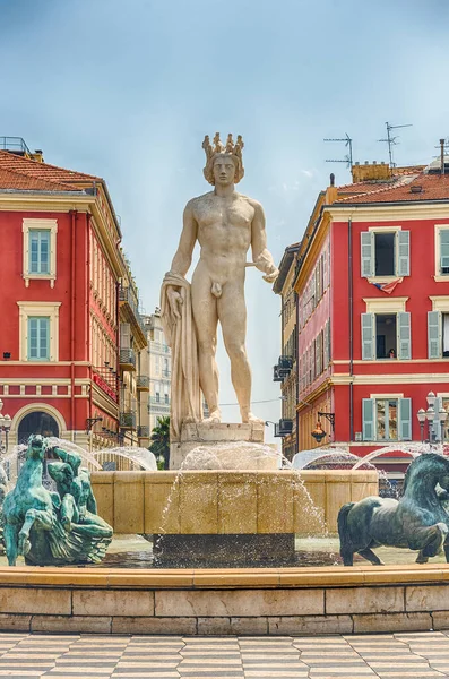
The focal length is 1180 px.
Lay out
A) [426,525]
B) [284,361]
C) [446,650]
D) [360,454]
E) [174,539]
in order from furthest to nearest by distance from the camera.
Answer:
[284,361]
[360,454]
[174,539]
[426,525]
[446,650]

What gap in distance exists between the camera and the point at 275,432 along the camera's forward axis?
7331cm

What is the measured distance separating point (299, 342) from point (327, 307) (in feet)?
55.8

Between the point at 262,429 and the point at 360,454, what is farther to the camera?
the point at 360,454

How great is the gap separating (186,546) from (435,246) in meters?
34.8

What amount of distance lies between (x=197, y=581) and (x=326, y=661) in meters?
1.24

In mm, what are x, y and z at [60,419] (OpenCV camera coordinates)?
(-6078, 2955, 43812)

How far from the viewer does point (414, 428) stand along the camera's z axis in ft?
143

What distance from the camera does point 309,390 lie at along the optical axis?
56281 millimetres

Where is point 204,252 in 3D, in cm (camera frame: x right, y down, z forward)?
(-23, -97, 1328)

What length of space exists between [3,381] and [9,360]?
2.72 ft

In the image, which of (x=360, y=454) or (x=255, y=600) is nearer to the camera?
(x=255, y=600)

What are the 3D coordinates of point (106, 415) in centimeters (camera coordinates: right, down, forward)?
(-535, 347, 5375)

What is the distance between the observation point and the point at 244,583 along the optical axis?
830cm

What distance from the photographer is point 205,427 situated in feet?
42.1

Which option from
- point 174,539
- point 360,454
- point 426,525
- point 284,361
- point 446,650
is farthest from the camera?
point 284,361

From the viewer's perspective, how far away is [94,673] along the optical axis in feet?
23.2

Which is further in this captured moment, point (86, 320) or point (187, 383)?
point (86, 320)

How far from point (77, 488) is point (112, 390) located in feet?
148

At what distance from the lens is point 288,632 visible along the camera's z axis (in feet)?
27.4

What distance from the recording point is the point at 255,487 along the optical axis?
11.4m

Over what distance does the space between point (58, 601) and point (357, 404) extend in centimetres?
3665

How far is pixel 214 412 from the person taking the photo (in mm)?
13227
